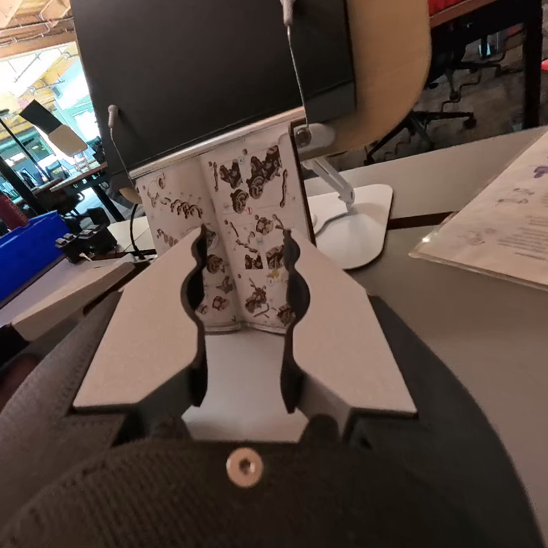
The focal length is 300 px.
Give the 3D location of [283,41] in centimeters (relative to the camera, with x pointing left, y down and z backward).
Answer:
(-0.5, -16.3, -20.5)

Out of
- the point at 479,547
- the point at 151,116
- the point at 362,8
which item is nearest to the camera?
the point at 479,547

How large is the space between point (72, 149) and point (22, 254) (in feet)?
7.210

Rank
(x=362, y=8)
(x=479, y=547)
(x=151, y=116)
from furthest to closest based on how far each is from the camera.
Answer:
1. (x=151, y=116)
2. (x=362, y=8)
3. (x=479, y=547)

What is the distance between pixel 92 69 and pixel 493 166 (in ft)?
1.476

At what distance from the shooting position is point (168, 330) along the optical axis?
0.079 meters

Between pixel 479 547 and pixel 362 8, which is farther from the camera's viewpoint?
pixel 362 8

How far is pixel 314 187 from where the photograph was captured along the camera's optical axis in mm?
485

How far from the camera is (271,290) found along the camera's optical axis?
258 millimetres

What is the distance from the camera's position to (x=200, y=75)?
9.61 inches

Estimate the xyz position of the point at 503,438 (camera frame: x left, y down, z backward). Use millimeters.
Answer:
(-111, 80, -167)

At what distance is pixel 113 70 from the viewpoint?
0.956ft

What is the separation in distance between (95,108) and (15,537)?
0.399m

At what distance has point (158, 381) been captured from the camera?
67 mm

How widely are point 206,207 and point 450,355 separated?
0.211 m

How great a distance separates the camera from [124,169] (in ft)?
1.057

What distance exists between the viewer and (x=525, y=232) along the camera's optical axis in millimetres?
261

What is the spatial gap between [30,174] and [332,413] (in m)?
5.747

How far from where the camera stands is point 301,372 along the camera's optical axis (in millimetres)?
73

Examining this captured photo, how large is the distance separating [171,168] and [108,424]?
243 millimetres

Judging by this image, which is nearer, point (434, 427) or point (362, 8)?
point (434, 427)

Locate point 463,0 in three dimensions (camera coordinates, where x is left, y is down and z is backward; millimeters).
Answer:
(-680, -998, -1121)
